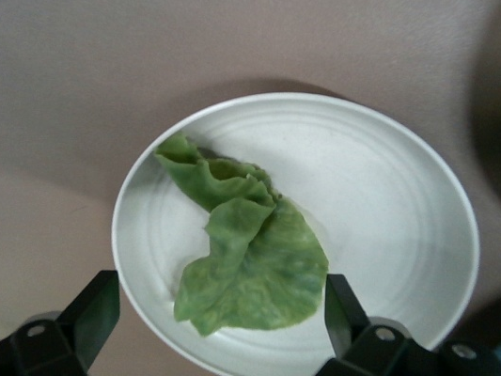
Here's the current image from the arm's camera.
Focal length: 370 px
With respect to the gripper tips, the lateral displacement of the green lettuce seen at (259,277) is 0.7 in right.
The remaining forward travel before the fingers are even with the green lettuce is 1.6 in.
